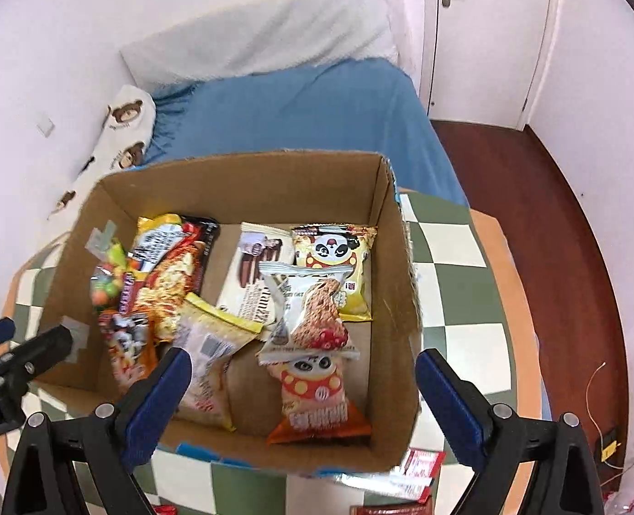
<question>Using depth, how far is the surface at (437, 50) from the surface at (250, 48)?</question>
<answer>around 1.085 m</answer>
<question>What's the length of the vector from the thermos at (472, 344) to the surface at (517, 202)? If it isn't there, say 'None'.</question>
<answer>None</answer>
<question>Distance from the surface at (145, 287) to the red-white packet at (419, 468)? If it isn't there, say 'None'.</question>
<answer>around 0.355 m</answer>
